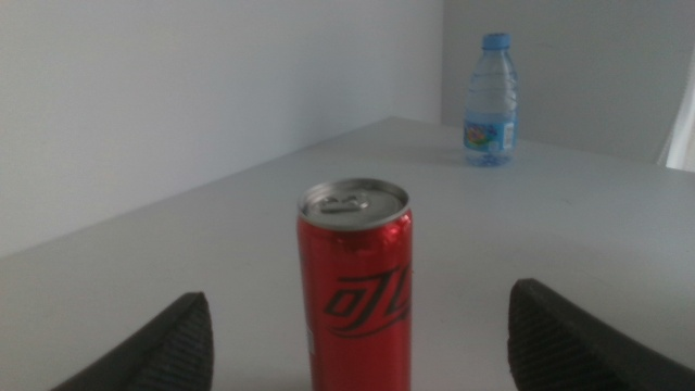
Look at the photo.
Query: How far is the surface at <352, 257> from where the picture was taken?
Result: 202 millimetres
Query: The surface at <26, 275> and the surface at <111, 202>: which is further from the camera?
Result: the surface at <111, 202>
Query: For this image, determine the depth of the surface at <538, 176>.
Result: 598 millimetres
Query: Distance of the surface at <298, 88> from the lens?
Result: 724 millimetres
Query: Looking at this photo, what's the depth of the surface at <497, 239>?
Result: 476 millimetres
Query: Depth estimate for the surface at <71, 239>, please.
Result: 534 millimetres
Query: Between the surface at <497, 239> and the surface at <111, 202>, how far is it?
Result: 440 millimetres
